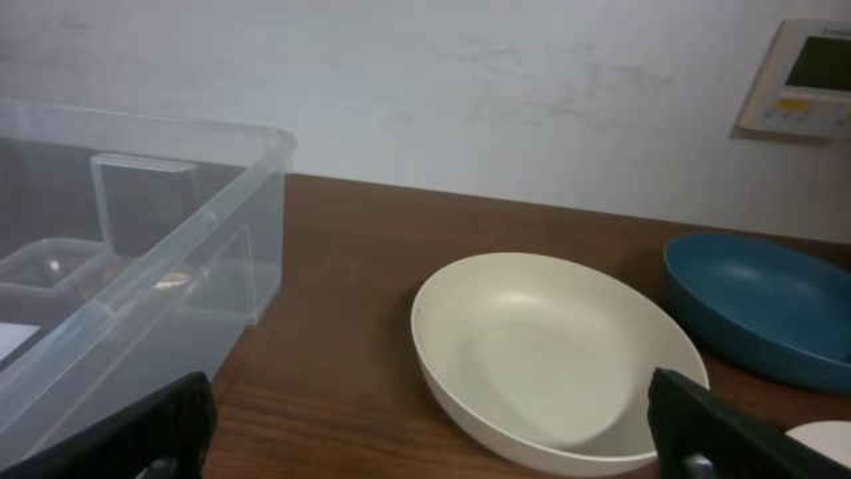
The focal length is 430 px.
[request] Do you know how far the fingertips are from the container @ [142, 194]? (in cm) Round it.
[reply] 39
[request] gripper to the bowl @ [545, 341]: go left or go right?
[reply] right
[request] From the fingertips, how far forward (along the gripper axis) is the bowl @ [545, 341]? (in cm) Round it.
[reply] 22
